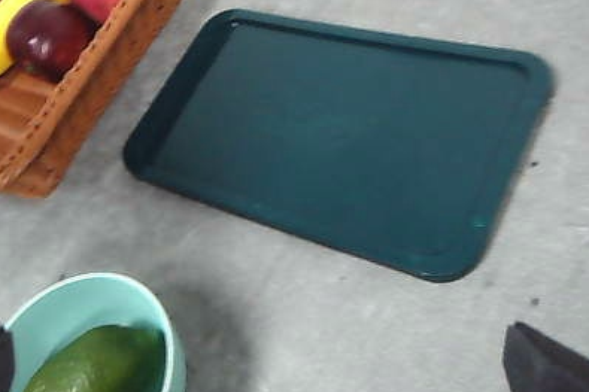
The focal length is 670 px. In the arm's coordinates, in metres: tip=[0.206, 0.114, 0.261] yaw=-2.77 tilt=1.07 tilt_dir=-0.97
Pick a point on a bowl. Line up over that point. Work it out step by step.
Bowl: pixel (70, 303)
Spot straight below the gripper: below the image
Gap right in the image ≈ -0.190 m
Gap up in the image ≈ 0.130 m
Image right, in the arm's axes = (cos(yaw), sin(yaw)) = (cos(-2.77), sin(-2.77)) = (-0.932, -0.363)
Image up, in the arm's axes = (-sin(yaw), cos(yaw)) = (0.363, -0.932)
Move = gap right × image right + gap up × image up = -0.190 × (-0.932, -0.363) + 0.130 × (0.363, -0.932) = (0.224, -0.052) m
Target = tip + move = (0.206, 0.114) + (0.224, -0.052) = (0.430, 0.062) m
Distance to move = √(0.224² + (-0.052)²) = 0.230 m
Lined up already (within 0.02 m)? 0.230 ≥ 0.02, so no
